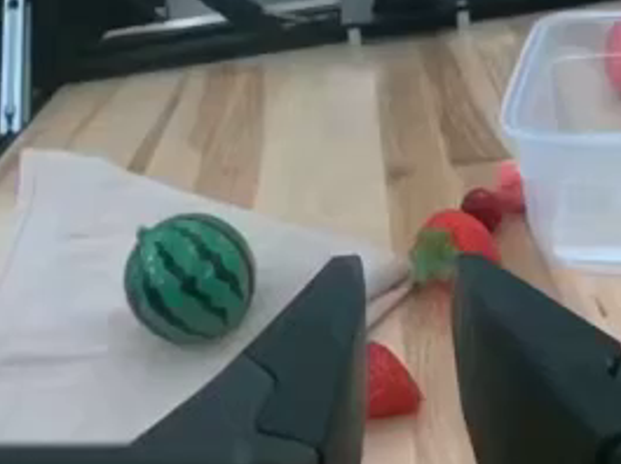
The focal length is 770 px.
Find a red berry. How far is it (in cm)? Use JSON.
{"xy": [481, 202], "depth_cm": 42.6}
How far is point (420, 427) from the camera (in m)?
0.312
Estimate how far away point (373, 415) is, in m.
0.316
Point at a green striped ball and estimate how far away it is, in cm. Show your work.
Pixel: (188, 268)
Endpoints: (125, 278), (254, 278)
Apparent size = 254 − 125 = 129 px
Physical size ≈ 6.0 cm
Distance = focal length × physical size ÷ apparent size = 770 × 6.0 ÷ 129 = 35.8 cm
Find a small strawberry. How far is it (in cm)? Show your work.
Pixel: (392, 392)
Endpoints: (393, 355), (393, 415)
Apparent size = 415 − 355 = 60 px
Physical size ≈ 2.4 cm
Distance = focal length × physical size ÷ apparent size = 770 × 2.4 ÷ 60 = 30.8 cm
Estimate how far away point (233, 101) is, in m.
0.671
